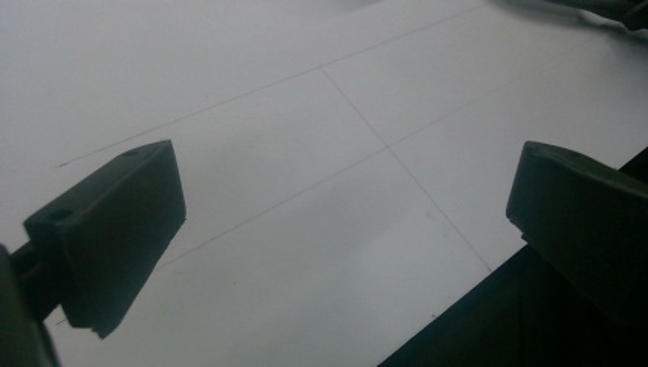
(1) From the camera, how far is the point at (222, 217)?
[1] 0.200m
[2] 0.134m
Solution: 1
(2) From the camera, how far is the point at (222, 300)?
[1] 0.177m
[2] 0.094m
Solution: 1
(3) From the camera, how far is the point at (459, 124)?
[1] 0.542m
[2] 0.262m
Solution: 2
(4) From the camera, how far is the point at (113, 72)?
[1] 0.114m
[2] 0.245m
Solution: 2
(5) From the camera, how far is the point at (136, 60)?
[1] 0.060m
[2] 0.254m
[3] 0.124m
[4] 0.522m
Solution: 2
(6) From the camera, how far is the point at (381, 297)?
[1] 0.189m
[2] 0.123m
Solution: 1
